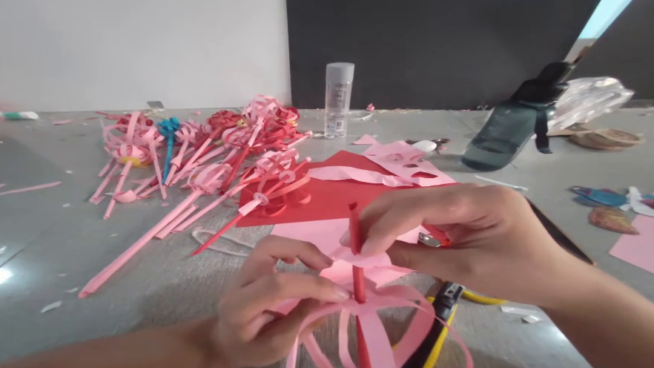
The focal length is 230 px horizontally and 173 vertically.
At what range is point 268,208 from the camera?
387 mm

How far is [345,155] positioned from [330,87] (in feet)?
0.639

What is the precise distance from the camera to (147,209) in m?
0.392

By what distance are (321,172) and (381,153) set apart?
16.4cm

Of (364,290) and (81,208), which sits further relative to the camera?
(81,208)

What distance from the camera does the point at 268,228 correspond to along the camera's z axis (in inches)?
14.09

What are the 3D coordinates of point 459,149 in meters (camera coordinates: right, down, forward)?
(0.309, -0.105, 0.588)

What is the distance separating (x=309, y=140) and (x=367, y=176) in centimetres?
25.7

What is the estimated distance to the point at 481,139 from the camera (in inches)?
18.85

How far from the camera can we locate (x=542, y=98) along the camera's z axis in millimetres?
409

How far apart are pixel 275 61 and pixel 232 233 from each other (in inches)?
28.26

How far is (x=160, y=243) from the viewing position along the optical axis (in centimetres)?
32.4

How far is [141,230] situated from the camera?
1.150 ft

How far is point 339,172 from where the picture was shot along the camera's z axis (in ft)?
1.600

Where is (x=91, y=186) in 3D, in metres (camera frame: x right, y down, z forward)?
(-0.485, 0.005, 0.444)

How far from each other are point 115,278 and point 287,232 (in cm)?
24.1

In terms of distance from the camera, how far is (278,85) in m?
0.771

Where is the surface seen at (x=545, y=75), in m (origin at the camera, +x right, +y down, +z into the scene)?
(0.314, -0.204, 0.388)

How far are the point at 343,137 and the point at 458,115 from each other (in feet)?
1.266
